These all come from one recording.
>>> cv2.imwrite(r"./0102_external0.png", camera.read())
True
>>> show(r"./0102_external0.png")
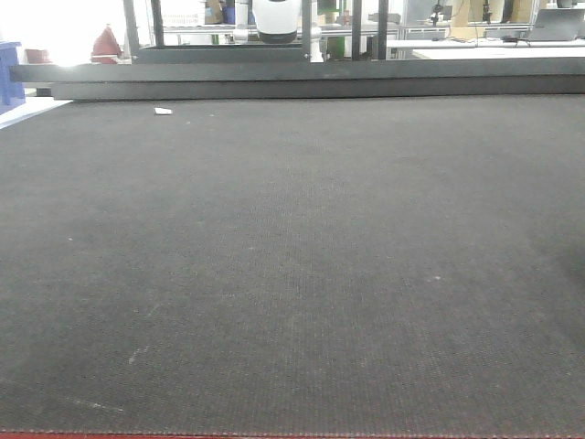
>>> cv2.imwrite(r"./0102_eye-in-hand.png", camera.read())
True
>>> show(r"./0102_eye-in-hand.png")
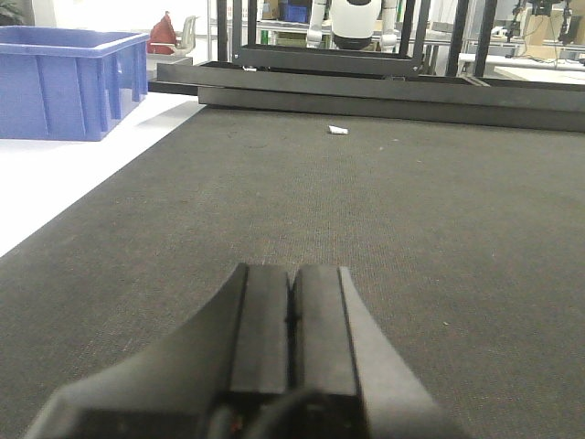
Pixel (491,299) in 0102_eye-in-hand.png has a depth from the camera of 0.37 m.
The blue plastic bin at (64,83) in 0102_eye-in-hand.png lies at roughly 0.79 m from the camera.
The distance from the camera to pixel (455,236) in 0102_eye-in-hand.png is 0.47 m.
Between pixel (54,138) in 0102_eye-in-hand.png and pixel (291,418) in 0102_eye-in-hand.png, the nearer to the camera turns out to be pixel (291,418) in 0102_eye-in-hand.png.
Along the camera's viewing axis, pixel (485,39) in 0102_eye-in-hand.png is 1.82 m out.
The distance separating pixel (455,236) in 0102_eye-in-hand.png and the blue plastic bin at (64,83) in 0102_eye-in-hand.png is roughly 0.68 m.
